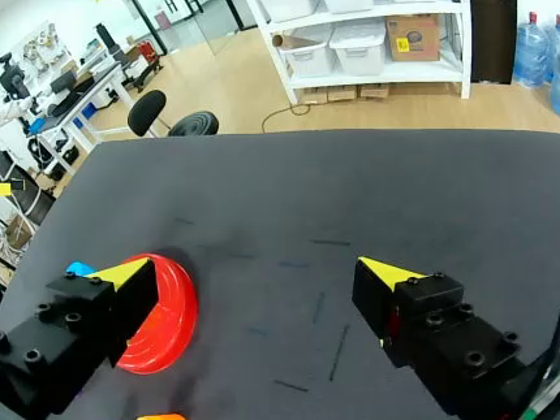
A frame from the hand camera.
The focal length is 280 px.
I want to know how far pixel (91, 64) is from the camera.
269.8 cm.
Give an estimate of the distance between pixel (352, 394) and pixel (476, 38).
160.4 cm.
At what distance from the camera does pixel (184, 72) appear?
285.2 cm.
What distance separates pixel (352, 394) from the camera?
20.4 cm.
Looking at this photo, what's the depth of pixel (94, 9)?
297.8 cm.
